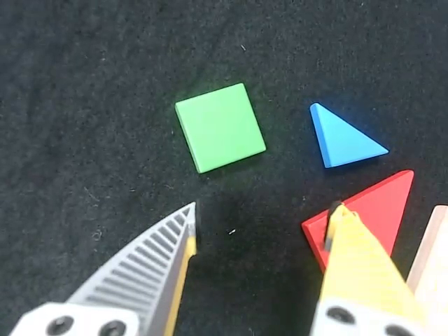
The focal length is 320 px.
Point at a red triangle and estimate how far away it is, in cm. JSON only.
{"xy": [380, 204], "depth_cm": 16.3}
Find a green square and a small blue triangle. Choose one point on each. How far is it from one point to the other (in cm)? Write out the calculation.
Green square: at (218, 122), depth ≈ 15.2 cm
Small blue triangle: at (344, 145), depth ≈ 16.4 cm
Difference in the image plane ≈ 6.6 cm
Depth difference = 16.4 - 15.2 = 1.2 cm
Distance = sqrt(difference in the image plane^2 + depth difference^2) = sqrt(6.6^2 + 1.2^2) = 6.7 cm
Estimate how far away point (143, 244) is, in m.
0.104
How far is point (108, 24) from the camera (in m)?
0.157
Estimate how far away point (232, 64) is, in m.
0.166
